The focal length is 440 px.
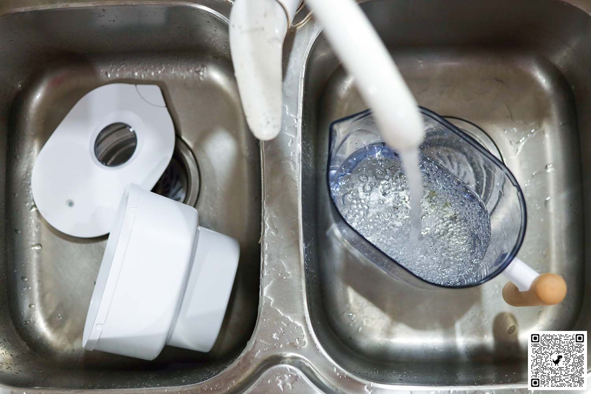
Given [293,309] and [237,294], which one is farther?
[237,294]

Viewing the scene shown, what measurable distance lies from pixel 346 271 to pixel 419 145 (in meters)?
0.26

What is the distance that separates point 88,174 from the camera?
0.79 meters

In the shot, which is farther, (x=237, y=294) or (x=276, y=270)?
(x=237, y=294)

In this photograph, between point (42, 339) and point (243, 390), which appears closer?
point (243, 390)

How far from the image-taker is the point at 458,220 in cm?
68

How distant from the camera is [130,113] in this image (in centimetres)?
81

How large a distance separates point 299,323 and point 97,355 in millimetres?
399

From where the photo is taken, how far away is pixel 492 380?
0.66 metres

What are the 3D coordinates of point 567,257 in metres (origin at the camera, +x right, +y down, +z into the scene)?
(0.48, 0.11, 0.77)

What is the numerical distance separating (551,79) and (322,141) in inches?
17.0

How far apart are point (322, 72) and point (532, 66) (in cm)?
39

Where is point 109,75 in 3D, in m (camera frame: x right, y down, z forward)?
(-0.36, -0.24, 0.84)

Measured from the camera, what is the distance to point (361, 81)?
41 centimetres

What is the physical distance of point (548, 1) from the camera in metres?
0.69

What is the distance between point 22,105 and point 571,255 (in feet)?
3.45

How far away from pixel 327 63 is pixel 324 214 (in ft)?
0.88

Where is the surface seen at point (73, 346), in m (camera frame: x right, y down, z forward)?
(-0.40, 0.27, 0.79)

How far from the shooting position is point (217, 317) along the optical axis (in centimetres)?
69

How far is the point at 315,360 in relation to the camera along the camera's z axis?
2.06ft

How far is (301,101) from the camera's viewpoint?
666mm
